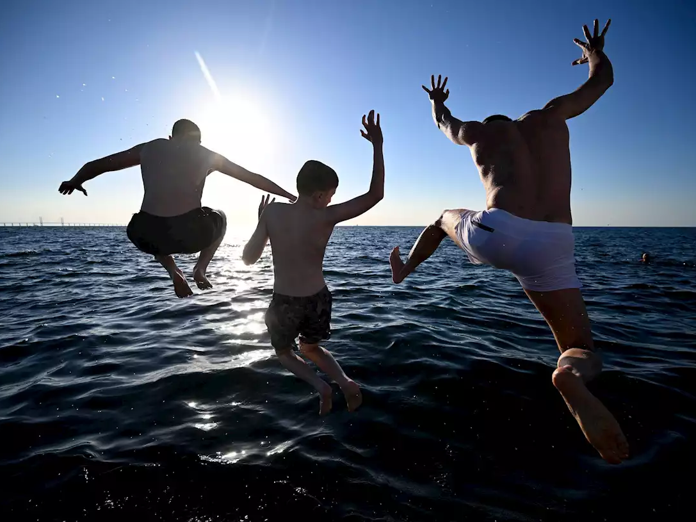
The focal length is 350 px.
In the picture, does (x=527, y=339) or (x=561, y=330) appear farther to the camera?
(x=527, y=339)

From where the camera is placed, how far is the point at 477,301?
9526 millimetres

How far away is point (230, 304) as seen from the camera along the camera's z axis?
902cm

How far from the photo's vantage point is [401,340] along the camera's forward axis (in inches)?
240

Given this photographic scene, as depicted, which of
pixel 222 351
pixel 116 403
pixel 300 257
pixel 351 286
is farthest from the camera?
pixel 351 286

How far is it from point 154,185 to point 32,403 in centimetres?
306

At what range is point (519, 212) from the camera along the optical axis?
8.59 ft

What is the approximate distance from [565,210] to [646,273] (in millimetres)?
17503

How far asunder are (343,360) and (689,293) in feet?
39.1

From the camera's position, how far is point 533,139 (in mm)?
2765

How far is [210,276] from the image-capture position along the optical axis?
14.4 m

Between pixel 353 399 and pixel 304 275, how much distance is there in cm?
144

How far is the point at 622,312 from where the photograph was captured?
8.45 m

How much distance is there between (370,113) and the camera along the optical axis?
3.03 m

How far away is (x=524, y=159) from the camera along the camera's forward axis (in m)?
2.71

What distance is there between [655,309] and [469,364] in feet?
22.9

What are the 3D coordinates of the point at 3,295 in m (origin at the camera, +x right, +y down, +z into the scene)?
(-10.10, 1.02, 10.44)

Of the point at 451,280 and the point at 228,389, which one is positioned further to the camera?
the point at 451,280

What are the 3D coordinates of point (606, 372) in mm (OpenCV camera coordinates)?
(3624, 1563, 4896)

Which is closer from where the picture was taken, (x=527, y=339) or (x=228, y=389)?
(x=228, y=389)

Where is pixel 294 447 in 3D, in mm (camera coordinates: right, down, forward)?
(-497, 1728, 3268)

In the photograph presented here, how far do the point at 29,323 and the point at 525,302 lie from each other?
37.9 feet

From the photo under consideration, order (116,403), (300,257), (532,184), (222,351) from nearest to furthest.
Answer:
(532,184), (300,257), (116,403), (222,351)
